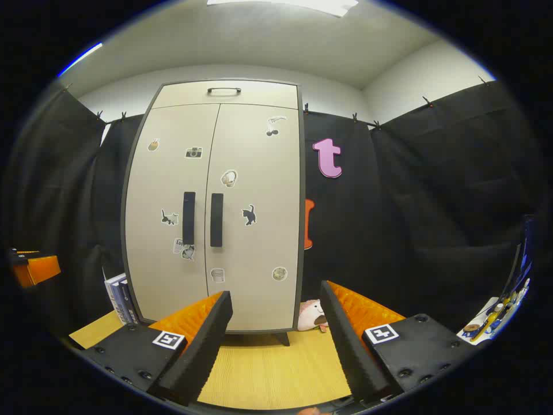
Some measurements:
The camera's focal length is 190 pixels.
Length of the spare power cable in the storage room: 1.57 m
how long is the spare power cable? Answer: 1.57 m
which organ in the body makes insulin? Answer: The pancreas
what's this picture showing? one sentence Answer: A fisheye view past two dark gripper fingers of a closed, pale two-door cabinet covered in stickers, with black curtains around it.
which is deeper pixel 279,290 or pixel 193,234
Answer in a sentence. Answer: Pixel 279,290 lies farther out.
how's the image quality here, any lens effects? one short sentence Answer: It's evenly lit and fairly clear, with strong fisheye distortion and black corners.
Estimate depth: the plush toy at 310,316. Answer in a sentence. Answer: Its depth is about 69.7 cm.
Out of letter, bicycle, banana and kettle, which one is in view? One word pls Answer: Letter
